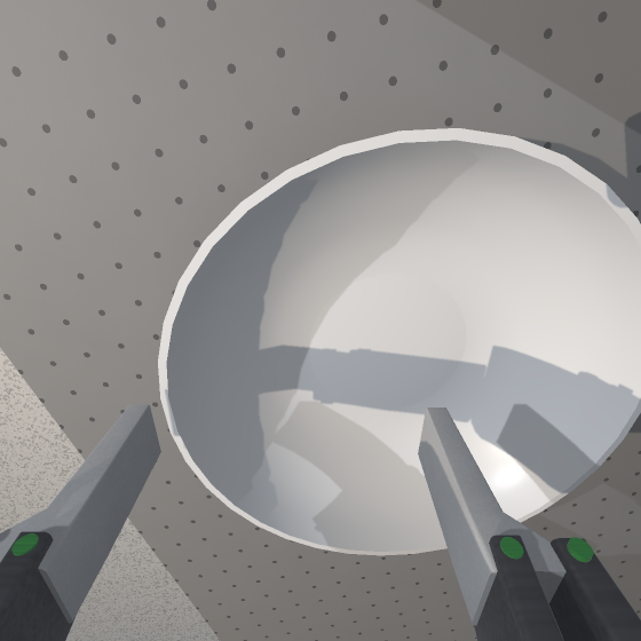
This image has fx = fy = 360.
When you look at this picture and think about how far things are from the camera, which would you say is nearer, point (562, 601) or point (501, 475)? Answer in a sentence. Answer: In this photo, of point (562, 601) and point (501, 475), the one closer to the camera is point (562, 601).
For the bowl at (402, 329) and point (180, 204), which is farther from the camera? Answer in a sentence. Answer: Between the bowl at (402, 329) and point (180, 204), the more distant from the lens is the bowl at (402, 329).
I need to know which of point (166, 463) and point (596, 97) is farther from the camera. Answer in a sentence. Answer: Of point (166, 463) and point (596, 97), the one farther from the camera is point (166, 463).
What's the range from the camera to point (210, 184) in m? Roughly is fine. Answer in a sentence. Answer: From the viewpoint of this photo, point (210, 184) is 0.15 m away.
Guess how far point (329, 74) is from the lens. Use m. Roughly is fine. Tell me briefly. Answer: The camera is separated from point (329, 74) by 0.13 m.
